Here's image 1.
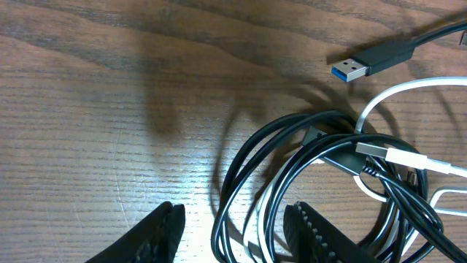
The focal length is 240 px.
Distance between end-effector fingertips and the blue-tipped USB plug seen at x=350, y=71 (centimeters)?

8.9 centimetres

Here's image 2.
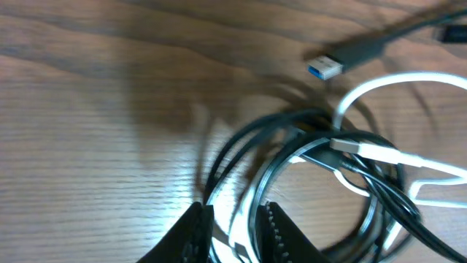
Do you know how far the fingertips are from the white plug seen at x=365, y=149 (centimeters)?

6.5 centimetres

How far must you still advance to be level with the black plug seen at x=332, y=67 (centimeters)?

5.1 centimetres

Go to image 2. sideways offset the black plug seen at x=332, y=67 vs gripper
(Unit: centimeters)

5.0 centimetres right

